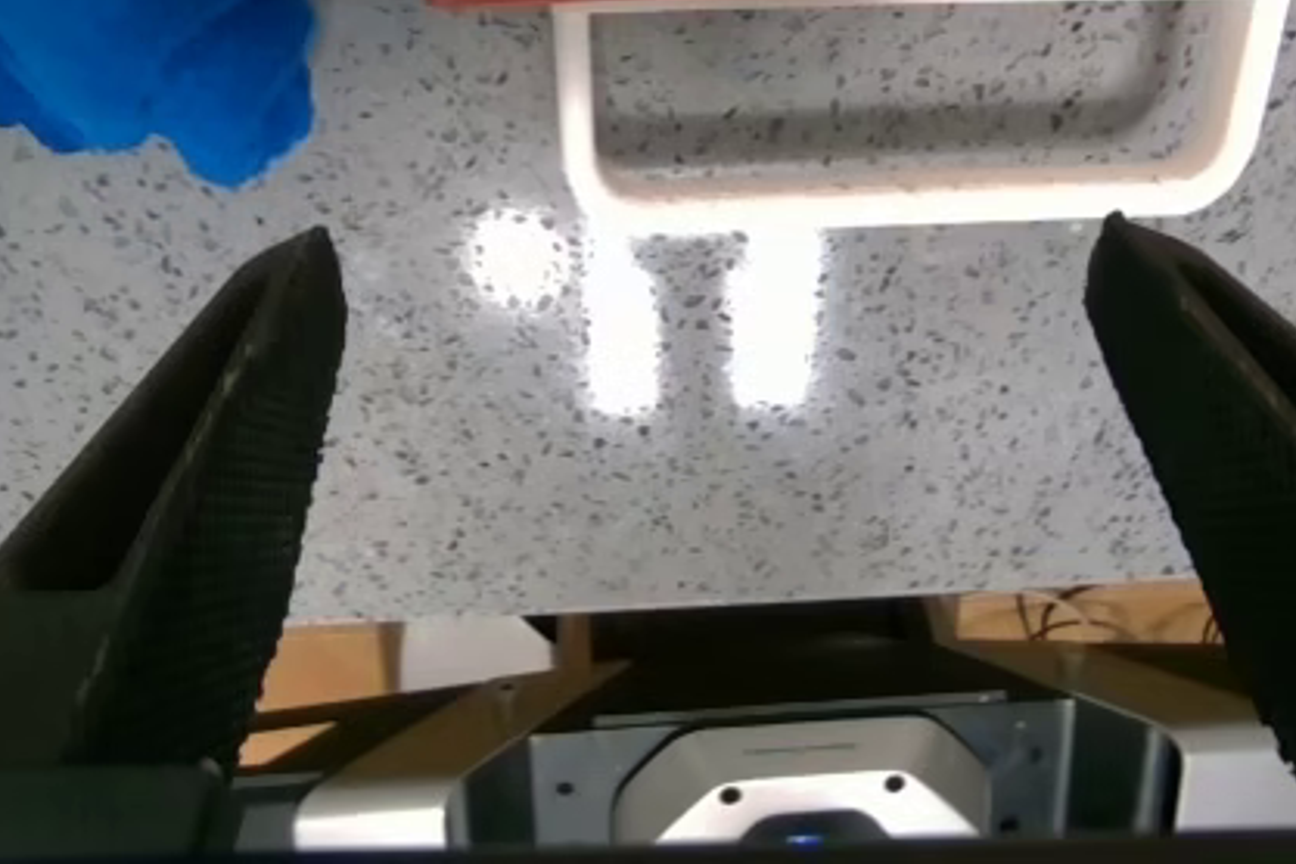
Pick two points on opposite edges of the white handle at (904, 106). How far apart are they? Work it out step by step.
Real span ≈ 14.8 cm
Opposite edges: (560, 119), (1265, 93)
Apparent span = sqrt((1265 - 560)^2 + (119 - 93)^2) = 705 px
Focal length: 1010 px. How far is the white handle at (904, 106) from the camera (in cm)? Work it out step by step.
Distance = focal length * real span / apparent span = 1010 * 14.8 / 705 = 21.2 cm
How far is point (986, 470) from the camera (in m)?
0.280
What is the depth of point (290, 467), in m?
0.100
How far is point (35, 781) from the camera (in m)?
0.058
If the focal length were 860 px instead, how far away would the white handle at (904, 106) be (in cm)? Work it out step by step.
Distance = focal length * real span / apparent span = 860 * 14.8 / 705 = 18.1 cm
